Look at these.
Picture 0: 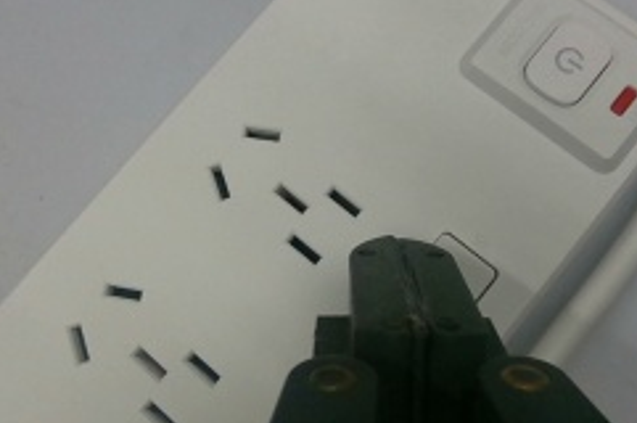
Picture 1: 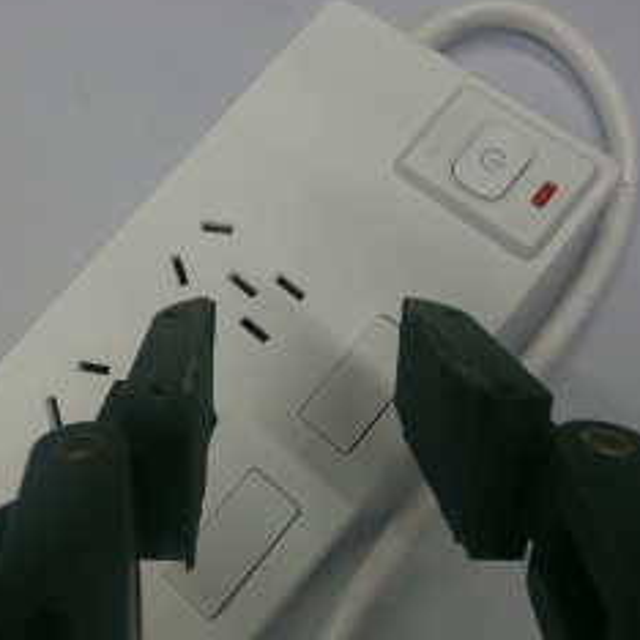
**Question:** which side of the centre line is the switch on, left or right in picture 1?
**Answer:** right

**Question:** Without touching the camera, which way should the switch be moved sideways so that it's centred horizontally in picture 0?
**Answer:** left

